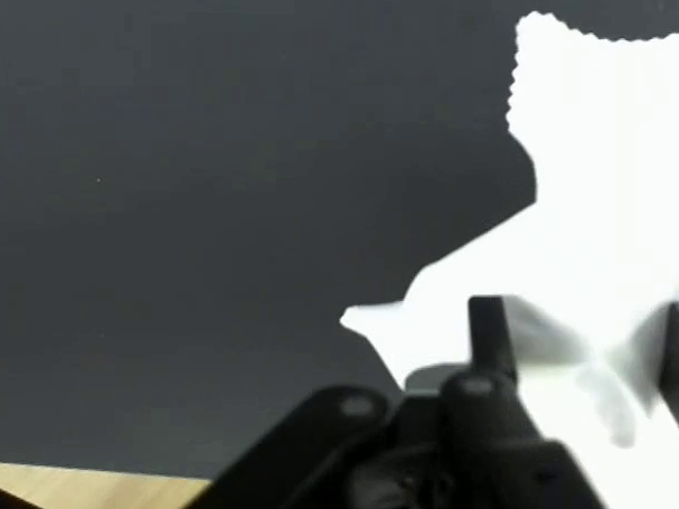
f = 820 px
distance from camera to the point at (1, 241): 46 centimetres.
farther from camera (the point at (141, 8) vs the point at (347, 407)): The point at (141, 8).
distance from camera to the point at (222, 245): 44 centimetres.
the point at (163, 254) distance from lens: 45 centimetres.
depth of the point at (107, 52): 41 centimetres.
